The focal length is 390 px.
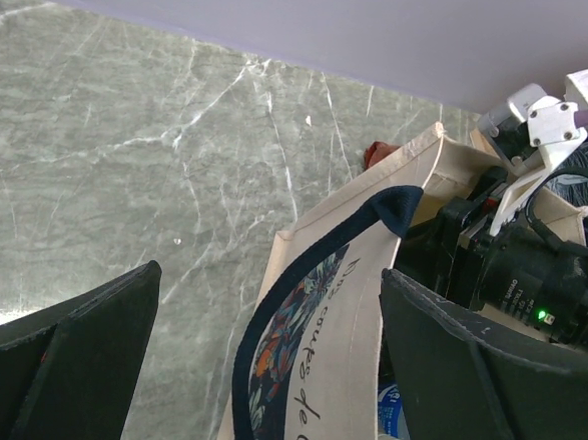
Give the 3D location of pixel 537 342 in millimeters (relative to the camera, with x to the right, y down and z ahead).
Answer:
(51, 26, 81)

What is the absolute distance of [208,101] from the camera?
486mm

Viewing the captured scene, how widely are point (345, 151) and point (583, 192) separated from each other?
0.925 feet

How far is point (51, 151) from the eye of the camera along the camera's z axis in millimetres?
386

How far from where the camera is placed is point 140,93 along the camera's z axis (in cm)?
44.8

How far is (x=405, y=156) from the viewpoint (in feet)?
0.903

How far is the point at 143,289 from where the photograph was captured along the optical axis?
0.131 m

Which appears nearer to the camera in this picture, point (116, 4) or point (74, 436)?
point (74, 436)

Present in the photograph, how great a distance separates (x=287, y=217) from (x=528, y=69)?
1.549 ft

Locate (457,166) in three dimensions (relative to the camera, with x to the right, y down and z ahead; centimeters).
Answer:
(11.1, -3.6, 26.9)

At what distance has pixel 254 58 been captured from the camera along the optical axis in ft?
1.769

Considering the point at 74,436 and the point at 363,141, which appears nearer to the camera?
the point at 74,436

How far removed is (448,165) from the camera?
26.8 centimetres

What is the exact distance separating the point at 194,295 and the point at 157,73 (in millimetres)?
268

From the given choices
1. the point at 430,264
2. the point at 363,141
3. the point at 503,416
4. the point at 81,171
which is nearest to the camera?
the point at 503,416

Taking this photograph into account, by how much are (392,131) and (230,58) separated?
26.7 cm

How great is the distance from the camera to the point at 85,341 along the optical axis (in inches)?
3.67

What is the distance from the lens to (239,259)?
440 millimetres

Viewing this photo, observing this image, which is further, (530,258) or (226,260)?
(226,260)

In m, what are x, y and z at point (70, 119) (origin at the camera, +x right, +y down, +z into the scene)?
(-0.234, -0.105, 0.404)

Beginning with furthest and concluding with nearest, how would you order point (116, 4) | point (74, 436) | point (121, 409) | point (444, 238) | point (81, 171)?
point (116, 4) → point (81, 171) → point (444, 238) → point (121, 409) → point (74, 436)

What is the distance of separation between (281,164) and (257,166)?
1.36 inches

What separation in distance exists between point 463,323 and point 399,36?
543 millimetres
